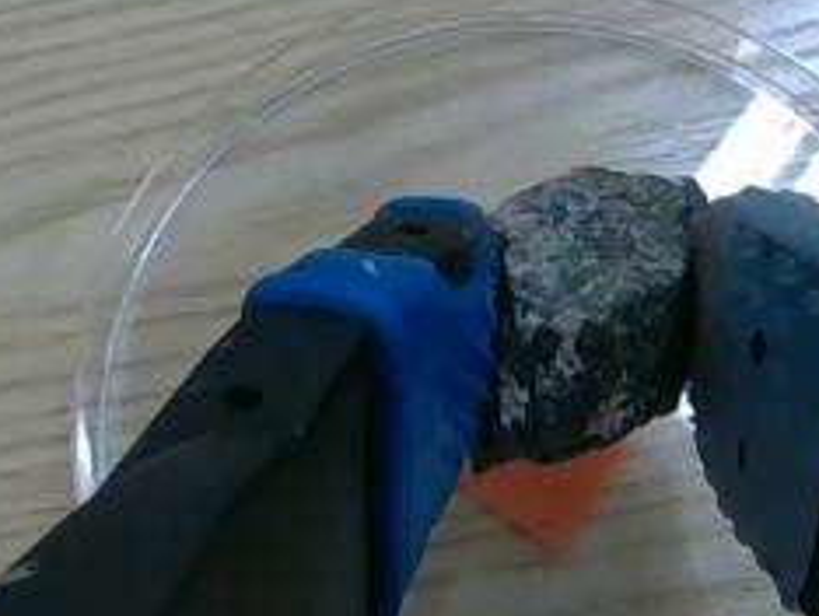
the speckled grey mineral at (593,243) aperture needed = 0.019 metres
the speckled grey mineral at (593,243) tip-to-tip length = 0.028 metres
